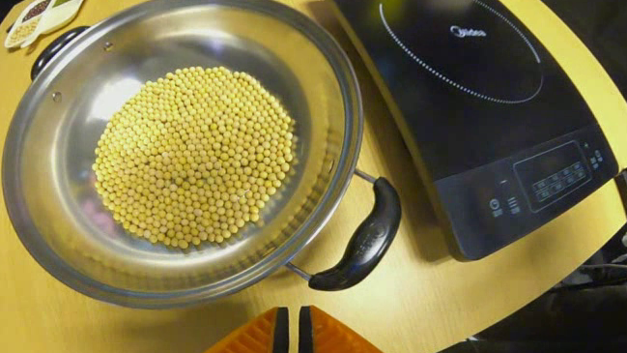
The camera is separated from pixel (480, 81) by 24.1 cm.
From pixel (433, 163) to pixel (279, 253) it is 12.8 cm.
Along the viewing axis, pixel (296, 119) lies beyond pixel (433, 163) by 3.3 cm.
With pixel (279, 253) set to zero depth, pixel (416, 203) sits at 8.7 cm.
The range from the camera to pixel (212, 47) is 24.6 cm.
From the viewpoint of this photo, pixel (390, 253) is 22.7 cm away.
Between pixel (390, 253) and pixel (296, 119), the distance is 14.1 cm.
